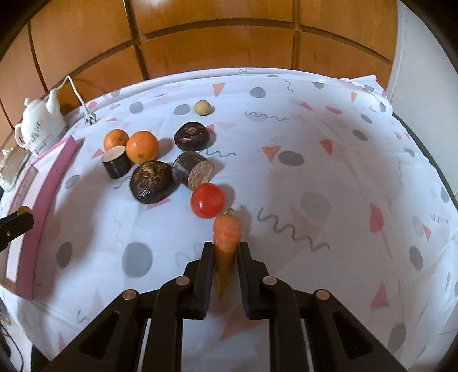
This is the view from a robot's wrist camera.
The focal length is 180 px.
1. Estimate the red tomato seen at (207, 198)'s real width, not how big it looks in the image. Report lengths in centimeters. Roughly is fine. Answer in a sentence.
From the image, the width of the red tomato seen at (207, 198) is estimated at 3 cm.
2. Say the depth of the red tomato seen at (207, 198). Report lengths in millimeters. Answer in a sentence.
The range from the camera to the red tomato seen at (207, 198) is 139 mm.
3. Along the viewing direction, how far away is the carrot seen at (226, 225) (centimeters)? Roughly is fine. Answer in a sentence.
From where the picture was taken, the carrot seen at (226, 225) is about 12 cm away.
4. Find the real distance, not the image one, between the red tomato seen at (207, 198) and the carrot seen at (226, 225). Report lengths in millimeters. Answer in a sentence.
The vector from the red tomato seen at (207, 198) to the carrot seen at (226, 225) has a length of 31 mm.
